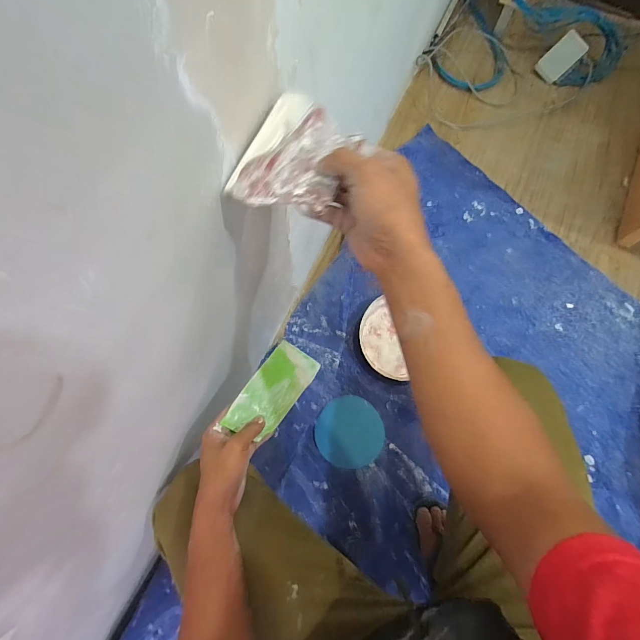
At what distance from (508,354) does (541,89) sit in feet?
2.806

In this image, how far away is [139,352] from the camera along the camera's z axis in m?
0.323

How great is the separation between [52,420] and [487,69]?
54.88 inches

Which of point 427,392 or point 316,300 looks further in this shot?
point 316,300

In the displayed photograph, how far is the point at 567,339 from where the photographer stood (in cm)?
86.0

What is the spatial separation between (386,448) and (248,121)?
682mm

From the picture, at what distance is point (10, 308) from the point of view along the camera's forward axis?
19.0 cm

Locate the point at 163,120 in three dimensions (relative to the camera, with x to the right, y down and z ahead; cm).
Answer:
(-10.8, -13.7, 23.9)

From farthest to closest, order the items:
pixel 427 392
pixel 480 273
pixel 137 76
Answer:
1. pixel 480 273
2. pixel 427 392
3. pixel 137 76

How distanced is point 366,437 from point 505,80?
45.55 inches

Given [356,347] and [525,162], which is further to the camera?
[525,162]

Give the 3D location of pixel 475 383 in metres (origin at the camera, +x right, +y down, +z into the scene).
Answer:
(0.130, 0.053, 0.301)

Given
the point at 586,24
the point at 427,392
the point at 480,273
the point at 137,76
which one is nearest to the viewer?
the point at 137,76

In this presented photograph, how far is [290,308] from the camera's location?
0.873 meters

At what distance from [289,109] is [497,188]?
0.838 metres

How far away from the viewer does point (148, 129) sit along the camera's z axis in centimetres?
23.0

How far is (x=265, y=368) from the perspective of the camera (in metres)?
0.537

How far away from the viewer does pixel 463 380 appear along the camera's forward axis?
0.988 feet

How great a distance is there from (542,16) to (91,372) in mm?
1579

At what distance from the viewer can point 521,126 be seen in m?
1.063

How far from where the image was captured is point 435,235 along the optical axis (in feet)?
3.218

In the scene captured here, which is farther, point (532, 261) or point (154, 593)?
point (532, 261)

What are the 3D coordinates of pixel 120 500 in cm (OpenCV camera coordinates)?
(-23.3, 21.1, 41.4)
